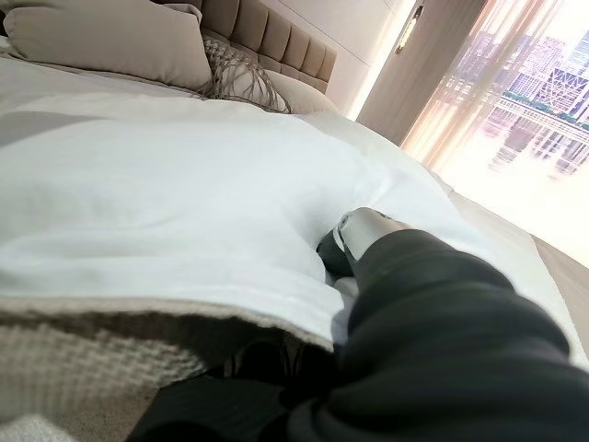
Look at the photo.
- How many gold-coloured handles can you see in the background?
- One
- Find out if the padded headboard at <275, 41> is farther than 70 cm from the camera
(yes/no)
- yes
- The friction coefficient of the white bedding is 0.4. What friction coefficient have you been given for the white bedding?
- The friction coefficient of the white bedding is 0.4.
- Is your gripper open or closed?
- My gripper looks closed on the white fabric.
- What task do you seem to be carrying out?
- Making the bed
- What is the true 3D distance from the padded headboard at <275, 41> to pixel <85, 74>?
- around 103.9 cm
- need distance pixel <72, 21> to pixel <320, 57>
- around 142.5 cm
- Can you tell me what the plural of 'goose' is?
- Geese
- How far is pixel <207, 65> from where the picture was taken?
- around 105.4 cm
